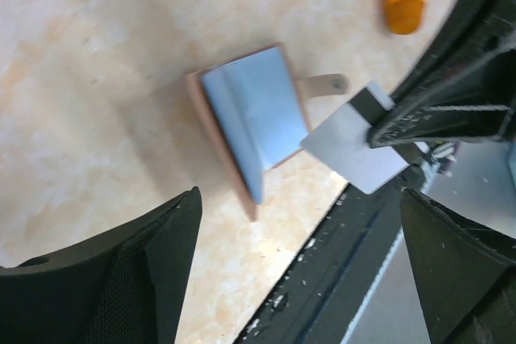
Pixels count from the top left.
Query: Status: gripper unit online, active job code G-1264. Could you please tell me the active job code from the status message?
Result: The active job code is G-1264.
Query: Work out how far the gripper fingertips are from the point @ x=252, y=121.
Result: Around 0.158 m, I'd say.
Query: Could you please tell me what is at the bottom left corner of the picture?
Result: It is a black part that looks like one of the gripper's fingers.
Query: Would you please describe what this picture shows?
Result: A close view from a gripper's camera shows black gripper parts around a small blue and brown object on a pale, speckled surface, with a flat white piece beside it and an orange item near the top edge.
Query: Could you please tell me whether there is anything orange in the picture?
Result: Yes, there is.
